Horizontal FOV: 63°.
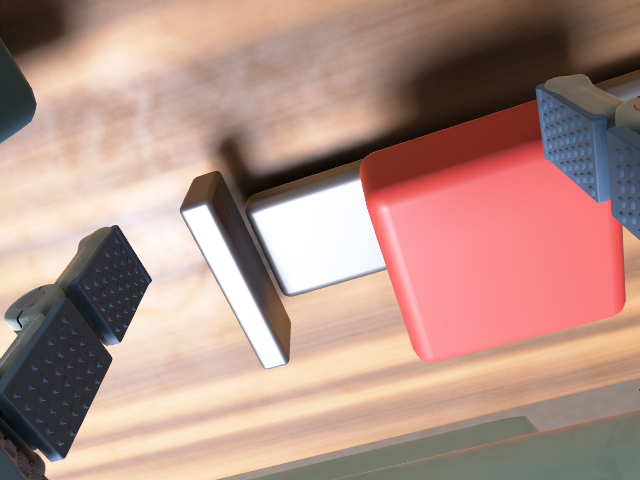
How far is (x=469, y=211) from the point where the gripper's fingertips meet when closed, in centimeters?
5.5

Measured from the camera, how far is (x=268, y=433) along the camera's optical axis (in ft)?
1.213

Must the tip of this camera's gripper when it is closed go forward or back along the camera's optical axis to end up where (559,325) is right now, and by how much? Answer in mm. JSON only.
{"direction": "forward", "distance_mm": 45}

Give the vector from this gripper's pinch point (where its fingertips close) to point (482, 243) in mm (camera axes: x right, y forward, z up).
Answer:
(59, 24, -17)

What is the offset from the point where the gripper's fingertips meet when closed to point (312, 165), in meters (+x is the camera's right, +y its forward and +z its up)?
(-0.006, 0.098, 0.023)

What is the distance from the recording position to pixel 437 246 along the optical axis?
7.63 inches

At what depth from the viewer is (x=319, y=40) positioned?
0.778ft

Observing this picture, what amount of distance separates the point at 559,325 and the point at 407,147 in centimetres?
9.6

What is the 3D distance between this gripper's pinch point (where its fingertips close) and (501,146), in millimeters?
65

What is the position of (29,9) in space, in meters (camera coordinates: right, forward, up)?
(-0.127, 0.228, 0.101)

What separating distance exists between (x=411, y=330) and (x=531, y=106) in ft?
0.331

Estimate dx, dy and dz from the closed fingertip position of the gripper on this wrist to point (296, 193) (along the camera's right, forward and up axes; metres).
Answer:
(-0.013, 0.078, 0.006)

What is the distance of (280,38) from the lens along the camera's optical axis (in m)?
0.236

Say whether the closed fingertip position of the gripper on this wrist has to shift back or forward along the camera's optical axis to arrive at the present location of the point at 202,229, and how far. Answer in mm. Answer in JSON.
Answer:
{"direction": "forward", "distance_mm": 55}

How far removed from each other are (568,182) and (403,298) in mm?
74

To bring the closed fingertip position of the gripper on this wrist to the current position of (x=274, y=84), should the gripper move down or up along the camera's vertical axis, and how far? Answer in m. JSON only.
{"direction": "up", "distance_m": 0.058}

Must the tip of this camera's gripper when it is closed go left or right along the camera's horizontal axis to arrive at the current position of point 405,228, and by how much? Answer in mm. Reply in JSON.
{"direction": "right", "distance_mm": 29}

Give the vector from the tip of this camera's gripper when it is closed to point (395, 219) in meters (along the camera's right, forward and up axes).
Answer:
(0.025, 0.018, -0.008)

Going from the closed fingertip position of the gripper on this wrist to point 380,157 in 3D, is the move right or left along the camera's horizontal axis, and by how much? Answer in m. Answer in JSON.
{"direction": "right", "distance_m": 0.022}

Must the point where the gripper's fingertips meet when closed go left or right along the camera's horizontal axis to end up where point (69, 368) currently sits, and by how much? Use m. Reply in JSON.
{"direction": "left", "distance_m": 0.066}
